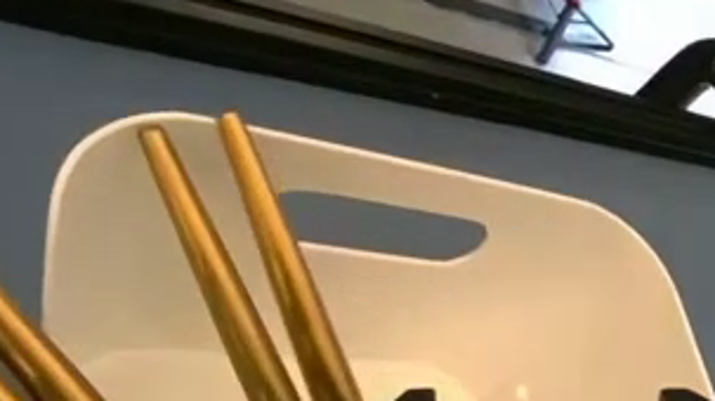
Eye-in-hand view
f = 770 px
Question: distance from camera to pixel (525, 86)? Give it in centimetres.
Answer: 33.3 centimetres

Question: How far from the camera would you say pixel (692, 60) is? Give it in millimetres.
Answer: 430 millimetres

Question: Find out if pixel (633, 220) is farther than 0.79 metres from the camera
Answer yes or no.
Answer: no

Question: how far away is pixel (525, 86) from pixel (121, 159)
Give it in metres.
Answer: 0.228 metres

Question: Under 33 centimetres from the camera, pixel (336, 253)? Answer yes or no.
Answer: yes

